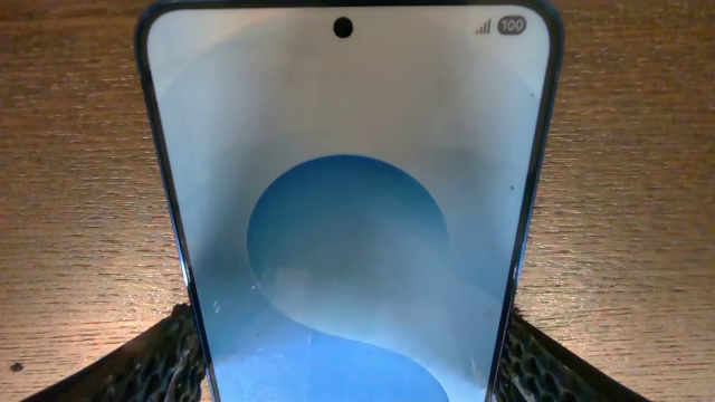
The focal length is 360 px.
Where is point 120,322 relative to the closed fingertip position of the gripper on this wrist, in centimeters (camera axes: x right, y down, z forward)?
(-6.5, 0.0, 0.4)

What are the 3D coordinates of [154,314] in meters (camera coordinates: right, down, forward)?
(-0.055, 0.031, 0.098)

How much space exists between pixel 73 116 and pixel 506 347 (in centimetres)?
11.2

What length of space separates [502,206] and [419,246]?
0.019 m

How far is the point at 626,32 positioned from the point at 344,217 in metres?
0.066

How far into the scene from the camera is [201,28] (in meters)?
0.063

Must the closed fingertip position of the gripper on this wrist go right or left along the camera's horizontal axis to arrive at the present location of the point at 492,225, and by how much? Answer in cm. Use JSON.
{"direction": "right", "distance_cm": 2.9}

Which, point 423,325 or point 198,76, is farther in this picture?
point 423,325

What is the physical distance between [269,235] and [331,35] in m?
0.042

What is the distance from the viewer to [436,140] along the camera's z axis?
0.227ft

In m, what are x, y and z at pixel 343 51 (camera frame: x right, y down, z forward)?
(-0.003, -0.026, 0.064)

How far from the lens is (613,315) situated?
0.312 feet

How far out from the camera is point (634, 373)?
0.337 ft

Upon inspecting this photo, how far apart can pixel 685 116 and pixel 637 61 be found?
0.055ft

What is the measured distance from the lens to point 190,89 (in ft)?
0.219

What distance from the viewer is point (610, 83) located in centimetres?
7.3

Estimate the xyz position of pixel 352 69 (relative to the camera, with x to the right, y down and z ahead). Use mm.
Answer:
(-1, -24, 65)

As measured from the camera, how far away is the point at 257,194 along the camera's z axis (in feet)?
0.243

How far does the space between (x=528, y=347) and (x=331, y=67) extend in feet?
0.232

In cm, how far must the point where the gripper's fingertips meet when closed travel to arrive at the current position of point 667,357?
8.8

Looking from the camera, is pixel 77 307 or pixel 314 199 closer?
pixel 314 199

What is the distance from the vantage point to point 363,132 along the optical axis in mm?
69

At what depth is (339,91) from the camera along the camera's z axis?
66 millimetres
